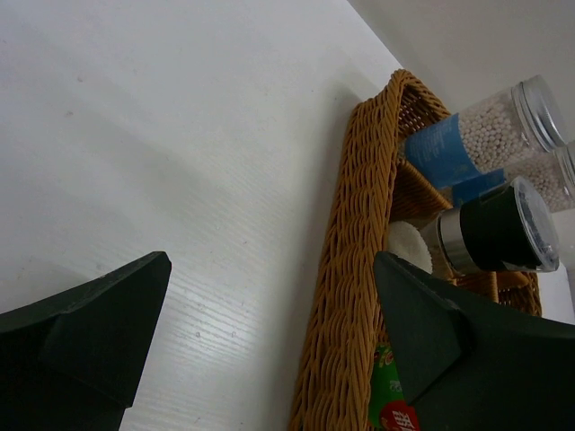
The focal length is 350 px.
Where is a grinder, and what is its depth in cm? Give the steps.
Position in the image: (499, 233)
Endpoints: (449, 265), (550, 217)
Size in pixels = √((550 - 449)² + (265 - 217)²) = 112 px
Physical size ≈ 7.1 cm
Depth = focal length · physical size / size in pixels = 350 · 7.1 / 112 = 22.2 cm
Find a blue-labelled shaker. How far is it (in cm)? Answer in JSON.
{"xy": [490, 135], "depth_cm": 26.8}
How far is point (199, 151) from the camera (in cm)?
24.1
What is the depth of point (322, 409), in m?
0.21
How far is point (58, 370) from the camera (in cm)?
7.8
